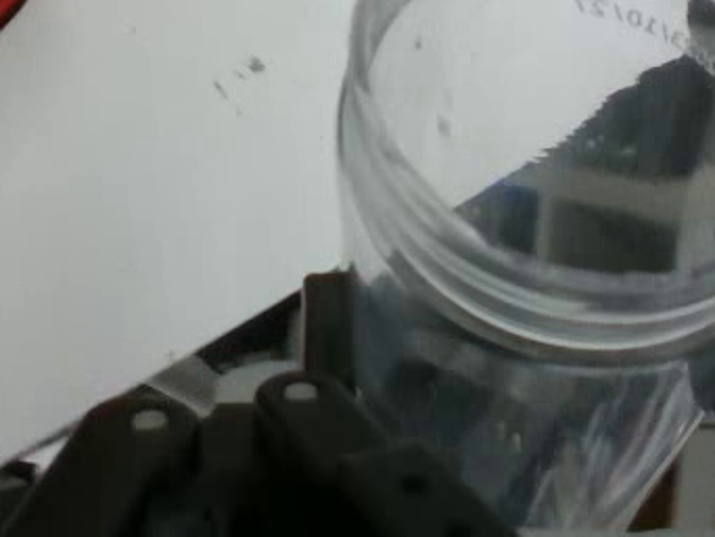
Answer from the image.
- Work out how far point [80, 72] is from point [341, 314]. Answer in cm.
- roughly 26.7 cm
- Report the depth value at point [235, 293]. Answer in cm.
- roughly 51.1 cm
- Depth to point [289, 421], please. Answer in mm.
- roughly 139 mm
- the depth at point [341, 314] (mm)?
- roughly 177 mm
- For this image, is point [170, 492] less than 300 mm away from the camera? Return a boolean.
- true
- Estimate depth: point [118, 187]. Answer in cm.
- roughly 44.6 cm
